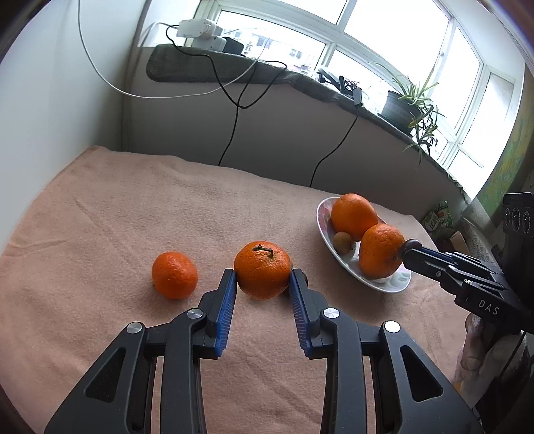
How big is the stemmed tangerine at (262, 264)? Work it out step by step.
True size ≈ 3.6 cm
Opposite edges: (255, 298), (267, 241)
Size in pixels = √((267 - 255)² + (298 - 241)²) = 58 px
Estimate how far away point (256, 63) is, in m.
0.331
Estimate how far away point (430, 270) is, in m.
0.129
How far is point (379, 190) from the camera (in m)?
0.604
